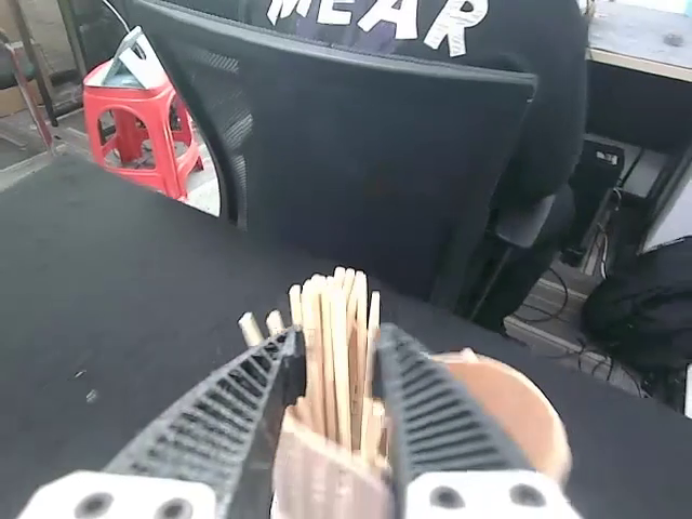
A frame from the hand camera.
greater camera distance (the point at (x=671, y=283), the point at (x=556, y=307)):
point at (x=556, y=307)
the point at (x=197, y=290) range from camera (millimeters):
501
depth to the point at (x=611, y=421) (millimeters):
410
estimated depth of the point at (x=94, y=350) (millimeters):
443
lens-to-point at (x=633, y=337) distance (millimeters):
1195
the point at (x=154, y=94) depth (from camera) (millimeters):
1450
